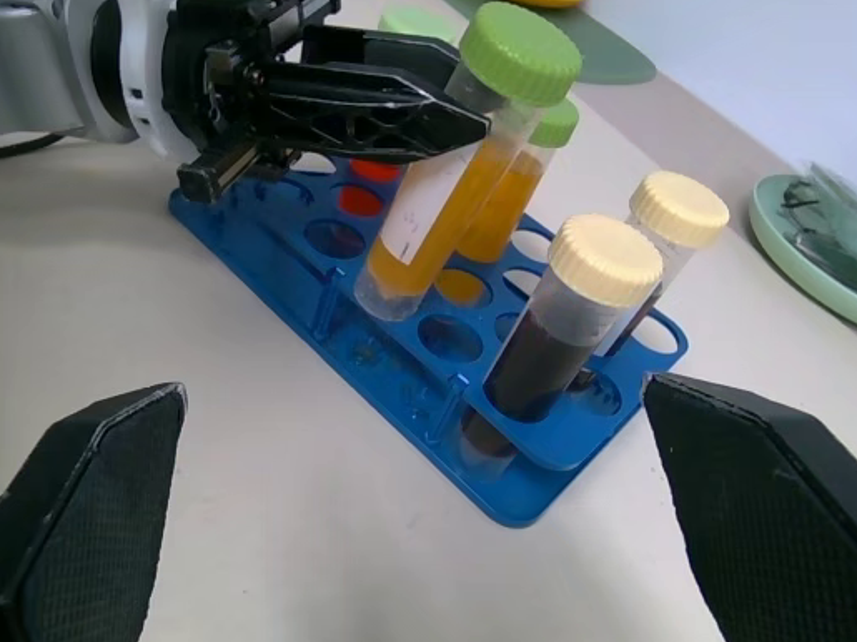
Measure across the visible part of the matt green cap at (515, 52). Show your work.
Actual span ≈ 3.5 cm
Edge pixels: (470, 25), (570, 85)
Span in the image = √((570 − 470)² + (85 − 25)²) = 117 px
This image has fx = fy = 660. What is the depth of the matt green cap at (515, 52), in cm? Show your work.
Depth = focal length × actual span / span in the image = 660 × 3.5 / 117 = 19.7 cm
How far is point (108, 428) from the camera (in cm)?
7.7
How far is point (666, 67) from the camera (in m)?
0.681
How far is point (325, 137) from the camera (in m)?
0.224
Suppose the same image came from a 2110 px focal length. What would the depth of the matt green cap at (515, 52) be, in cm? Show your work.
Depth = focal length × actual span / span in the image = 2110 × 3.5 / 117 = 63.1 cm
